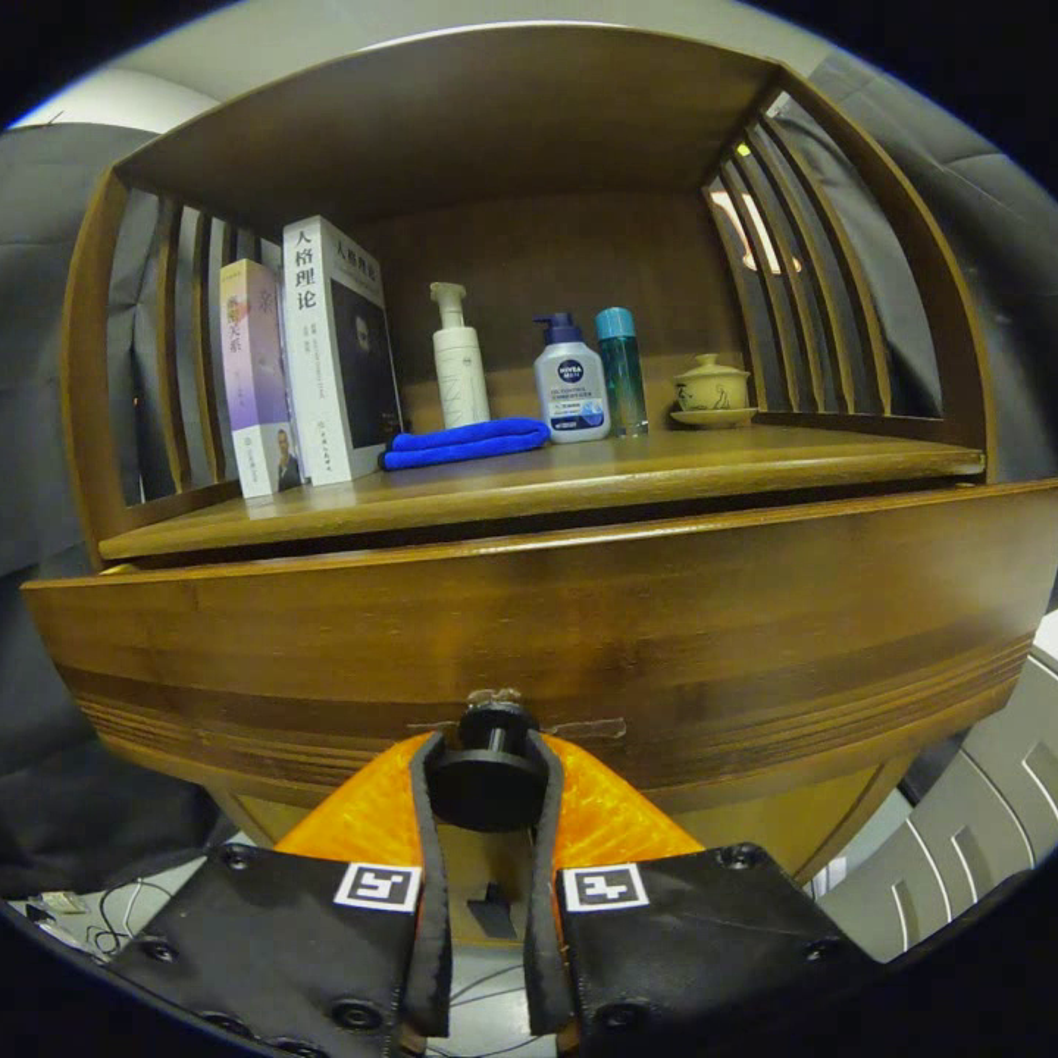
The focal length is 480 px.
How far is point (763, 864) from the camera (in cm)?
5.6
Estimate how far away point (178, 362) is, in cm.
31.6
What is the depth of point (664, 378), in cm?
47.3
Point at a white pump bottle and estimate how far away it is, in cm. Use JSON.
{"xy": [456, 340], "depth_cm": 38.9}
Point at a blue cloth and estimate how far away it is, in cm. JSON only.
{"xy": [507, 435], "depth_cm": 36.6}
